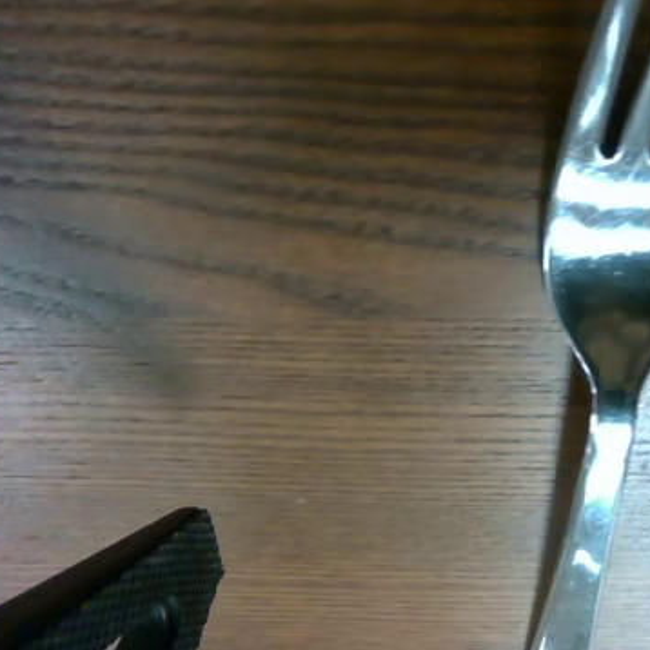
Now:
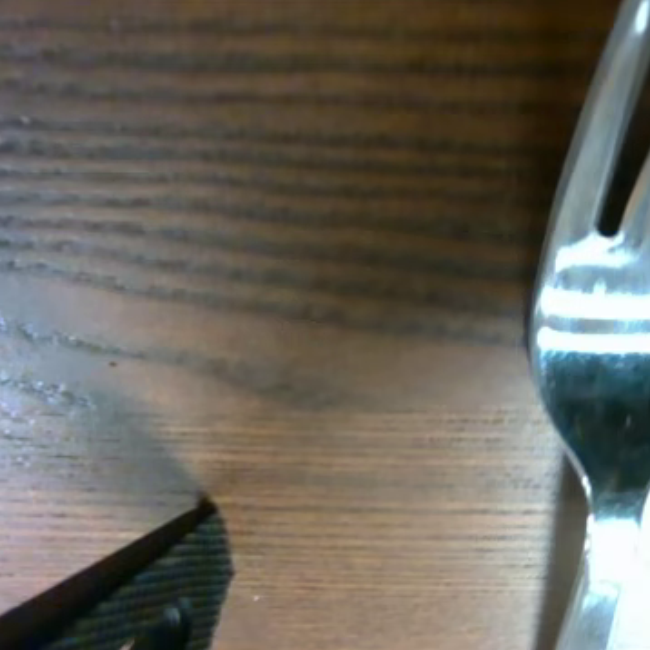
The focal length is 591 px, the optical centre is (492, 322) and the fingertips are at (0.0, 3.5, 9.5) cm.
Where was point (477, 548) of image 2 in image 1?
[495, 451]
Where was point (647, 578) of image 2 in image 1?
[642, 479]
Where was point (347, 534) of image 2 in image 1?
[383, 438]
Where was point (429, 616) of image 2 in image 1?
[450, 519]
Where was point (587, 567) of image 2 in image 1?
[589, 467]
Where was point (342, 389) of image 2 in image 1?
[383, 299]
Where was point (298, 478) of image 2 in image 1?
[342, 384]
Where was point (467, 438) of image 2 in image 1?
[489, 345]
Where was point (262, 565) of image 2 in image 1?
[306, 469]
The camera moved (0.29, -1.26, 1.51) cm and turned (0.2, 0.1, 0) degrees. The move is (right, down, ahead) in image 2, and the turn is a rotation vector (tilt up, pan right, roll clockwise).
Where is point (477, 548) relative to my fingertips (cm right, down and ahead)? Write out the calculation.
Same point in image 1: (495, 451)
Lens distortion: small
Corrected for the turn = (495, 451) rotated by (-0.2, -0.1, 0) degrees = (494, 453)
Disparity in y = 453 - 548 = -95 px
Pixels from centre = 453 - 322 = 131 px
Depth = (focal length · move down - pixels from centre · move ahead) / disparity = (591 · (-1.26) - 131 · 1.51) / (-95) = (-744.66 - 197.81) / (-95) = -942.47 / (-95) = 9.9 cm
Right of the camera = (x - centre x) · depth / focal length = (477 - 492) · 9.9 / 591 = -0.3 cm
Down from the camera = (y - centre y) · depth / focal length = (548 - 322) · 9.9 / 591 = 3.8 cm
Offset = (right, down, depth) - fingertips = (-0.3, 3.8, 9.9) - (0.0, 3.5, 9.5) = (-0.3, 0.3, 0.4) cm
If I closed now, would that point be between the fingertips? yes
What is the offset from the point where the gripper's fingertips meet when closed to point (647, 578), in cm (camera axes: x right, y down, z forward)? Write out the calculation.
Same point in image 1: (642, 479)
Lens distortion: small
Corrected for the turn = (642, 479) rotated by (-0.2, -0.1, 0) degrees = (641, 481)
Disparity in y = 481 - 578 = -97 px
Pixels from centre = 481 - 322 = 159 px
Depth = (focal length · move down - pixels from centre · move ahead) / disparity = (591 · (-1.26) - 159 · 1.51) / (-97) = (-744.66 - 240.09) / (-97) = -984.75 / (-97) = 10.2 cm
Right of the camera = (x - centre x) · depth / focal length = (647 - 492) · 10.2 / 591 = 2.7 cm
Down from the camera = (y - centre y) · depth / focal length = (578 - 322) · 10.2 / 591 = 4.4 cm
Offset = (right, down, depth) - fingertips = (2.7, 4.4, 10.2) - (0.0, 3.5, 9.5) = (2.7, 0.9, 0.7) cm
If I closed now, would that point be between the fingertips? maybe
